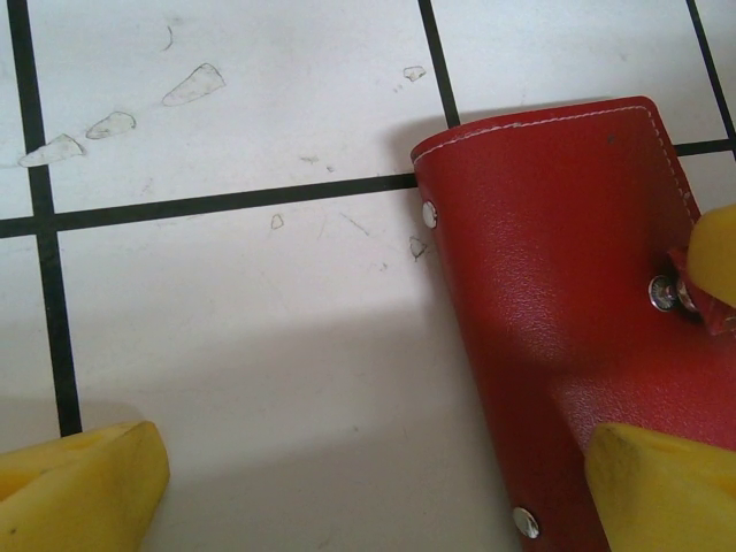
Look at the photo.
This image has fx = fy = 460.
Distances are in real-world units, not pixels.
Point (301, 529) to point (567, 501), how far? 0.057 m
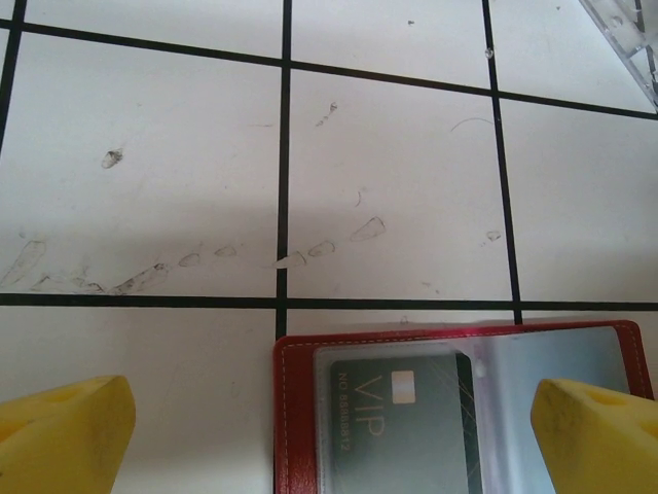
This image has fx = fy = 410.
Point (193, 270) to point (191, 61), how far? 0.084 m
